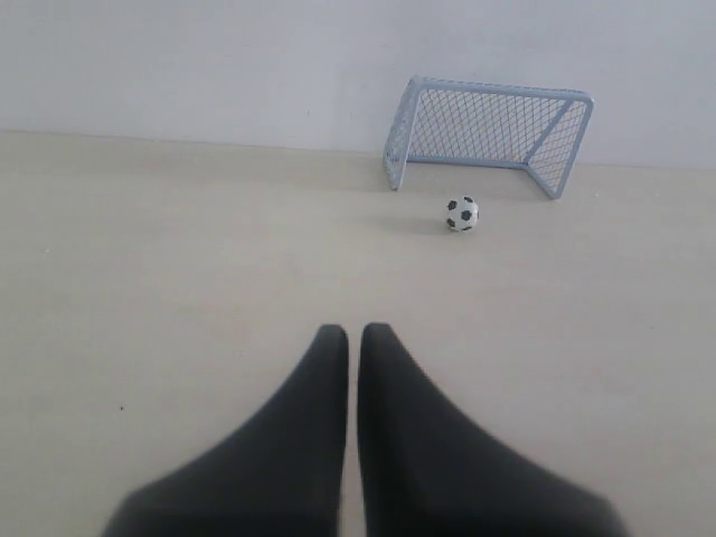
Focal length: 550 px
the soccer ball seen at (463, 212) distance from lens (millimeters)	544
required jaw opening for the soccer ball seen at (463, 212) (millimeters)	29
